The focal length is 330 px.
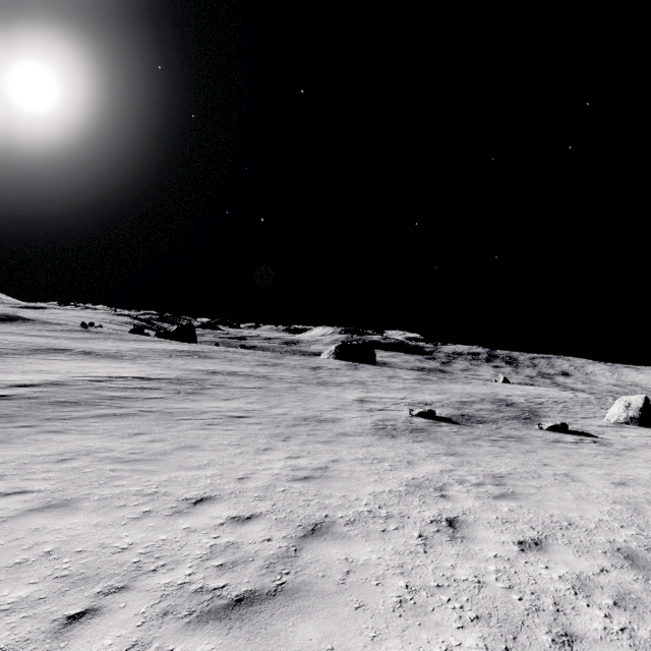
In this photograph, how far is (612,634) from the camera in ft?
9.32

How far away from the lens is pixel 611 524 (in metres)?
5.38

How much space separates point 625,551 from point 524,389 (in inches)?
1756

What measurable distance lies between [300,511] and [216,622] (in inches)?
103

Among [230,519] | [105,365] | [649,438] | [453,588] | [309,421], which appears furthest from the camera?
[105,365]

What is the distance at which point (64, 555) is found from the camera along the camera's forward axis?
3768mm

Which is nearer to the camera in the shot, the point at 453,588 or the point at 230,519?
the point at 453,588

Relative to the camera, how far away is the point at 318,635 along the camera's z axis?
2.70 meters

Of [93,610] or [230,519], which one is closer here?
[93,610]

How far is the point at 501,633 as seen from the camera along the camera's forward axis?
2.79 meters

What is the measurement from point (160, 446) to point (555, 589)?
29.4ft

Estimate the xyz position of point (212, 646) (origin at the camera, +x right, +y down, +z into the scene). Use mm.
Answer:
(-889, 2515, 2551)

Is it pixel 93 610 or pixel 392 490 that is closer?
pixel 93 610

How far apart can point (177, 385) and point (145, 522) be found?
19.0m

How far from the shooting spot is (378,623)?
2861 millimetres

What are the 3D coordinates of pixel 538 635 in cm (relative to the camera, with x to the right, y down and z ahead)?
(183, 265, 279)

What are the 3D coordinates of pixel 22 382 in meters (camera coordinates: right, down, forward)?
(-16.27, 3.09, 17.50)

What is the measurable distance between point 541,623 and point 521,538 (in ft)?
6.48

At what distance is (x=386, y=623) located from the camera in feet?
9.39

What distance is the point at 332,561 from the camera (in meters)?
3.85

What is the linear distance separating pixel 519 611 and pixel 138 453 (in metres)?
8.34

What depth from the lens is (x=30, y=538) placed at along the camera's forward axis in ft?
13.5

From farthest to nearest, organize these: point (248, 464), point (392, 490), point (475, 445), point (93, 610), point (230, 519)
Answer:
point (475, 445) > point (248, 464) > point (392, 490) > point (230, 519) > point (93, 610)
